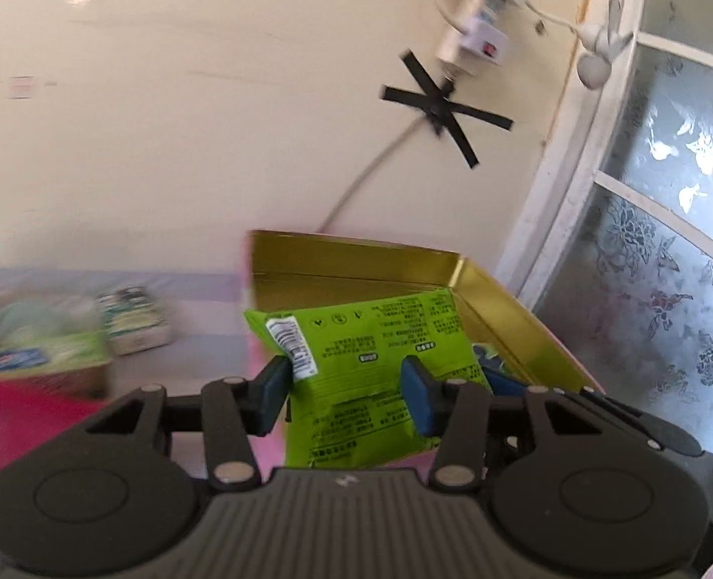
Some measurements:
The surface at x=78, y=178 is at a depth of 12.0 inches.
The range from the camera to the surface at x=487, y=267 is 26.0 inches.
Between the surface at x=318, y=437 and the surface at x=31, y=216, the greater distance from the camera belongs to the surface at x=31, y=216.
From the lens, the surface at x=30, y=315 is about 9.0 inches away.
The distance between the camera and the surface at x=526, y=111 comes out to 19.6 inches.
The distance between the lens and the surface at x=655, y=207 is 16.9 inches.
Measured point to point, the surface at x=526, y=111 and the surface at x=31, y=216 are 27.4 inches apart.
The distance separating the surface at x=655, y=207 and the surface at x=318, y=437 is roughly 23.3 inches.
